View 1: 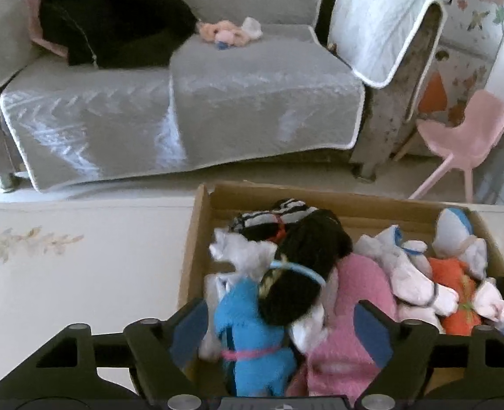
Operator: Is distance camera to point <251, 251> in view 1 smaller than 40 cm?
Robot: yep
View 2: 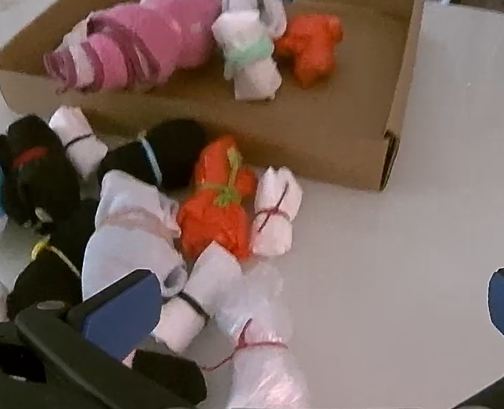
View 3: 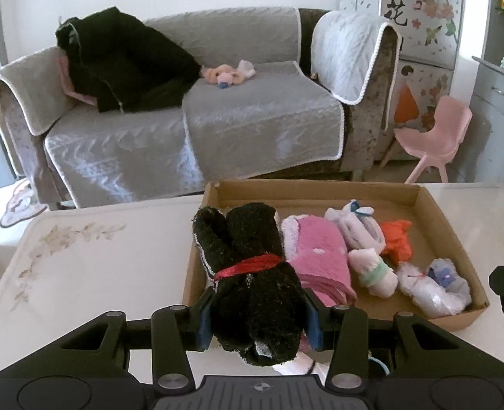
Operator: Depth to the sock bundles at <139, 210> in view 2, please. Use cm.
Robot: 26.2 cm
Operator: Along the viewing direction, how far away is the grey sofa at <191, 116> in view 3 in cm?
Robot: 99.5 cm
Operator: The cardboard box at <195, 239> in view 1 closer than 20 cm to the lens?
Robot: nope
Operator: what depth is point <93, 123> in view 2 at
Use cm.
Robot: 36.0 cm
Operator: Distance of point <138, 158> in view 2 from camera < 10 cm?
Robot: nope
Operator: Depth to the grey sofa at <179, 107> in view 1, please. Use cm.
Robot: 89.3 cm
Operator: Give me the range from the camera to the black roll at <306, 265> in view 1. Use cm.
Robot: 19.3 cm
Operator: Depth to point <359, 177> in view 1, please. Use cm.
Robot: 123.9 cm
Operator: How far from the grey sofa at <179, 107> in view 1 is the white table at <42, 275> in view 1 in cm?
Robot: 70.0 cm
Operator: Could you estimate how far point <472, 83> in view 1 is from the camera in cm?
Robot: 113.7 cm
